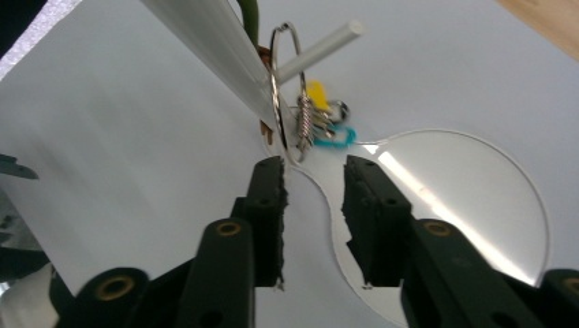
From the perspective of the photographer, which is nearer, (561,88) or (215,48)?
(215,48)

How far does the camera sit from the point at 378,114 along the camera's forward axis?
0.273 m

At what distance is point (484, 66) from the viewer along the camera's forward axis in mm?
259

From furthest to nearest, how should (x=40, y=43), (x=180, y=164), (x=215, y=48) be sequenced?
(x=40, y=43) > (x=180, y=164) > (x=215, y=48)

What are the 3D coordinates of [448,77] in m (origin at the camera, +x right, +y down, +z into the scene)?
(0.143, -0.077, 0.264)

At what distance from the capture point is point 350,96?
28.0 cm

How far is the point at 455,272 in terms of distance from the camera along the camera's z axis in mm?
55

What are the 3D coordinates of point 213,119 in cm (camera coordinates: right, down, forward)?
(-7.7, -4.5, 30.4)

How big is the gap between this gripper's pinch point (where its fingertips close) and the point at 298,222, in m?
0.172

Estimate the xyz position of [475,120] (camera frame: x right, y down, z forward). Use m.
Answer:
(0.162, -0.037, 0.256)

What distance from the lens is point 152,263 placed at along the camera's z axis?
0.302 metres

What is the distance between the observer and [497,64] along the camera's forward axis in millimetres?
257

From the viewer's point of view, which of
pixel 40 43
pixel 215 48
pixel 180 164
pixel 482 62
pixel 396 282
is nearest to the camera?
pixel 396 282

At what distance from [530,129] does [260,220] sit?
0.275m

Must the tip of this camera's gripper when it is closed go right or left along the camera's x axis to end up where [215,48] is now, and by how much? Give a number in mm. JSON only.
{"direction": "left", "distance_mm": 34}

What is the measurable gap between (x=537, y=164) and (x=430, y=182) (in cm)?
8.5

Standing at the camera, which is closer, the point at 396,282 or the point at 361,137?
the point at 396,282

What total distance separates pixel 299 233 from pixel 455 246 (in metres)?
0.220

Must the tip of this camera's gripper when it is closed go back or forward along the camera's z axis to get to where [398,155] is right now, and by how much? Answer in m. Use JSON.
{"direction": "forward", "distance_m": 0.152}

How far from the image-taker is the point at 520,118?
249 millimetres

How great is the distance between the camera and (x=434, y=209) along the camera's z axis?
0.254 meters

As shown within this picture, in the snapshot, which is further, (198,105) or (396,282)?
(198,105)

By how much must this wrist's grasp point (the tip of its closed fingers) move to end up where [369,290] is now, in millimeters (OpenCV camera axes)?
(59, 100, 136)

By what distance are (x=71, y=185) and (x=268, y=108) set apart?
0.288 m

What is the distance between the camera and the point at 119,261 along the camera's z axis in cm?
30.9

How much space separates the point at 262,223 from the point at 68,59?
0.395 metres

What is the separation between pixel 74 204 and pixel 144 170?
93mm
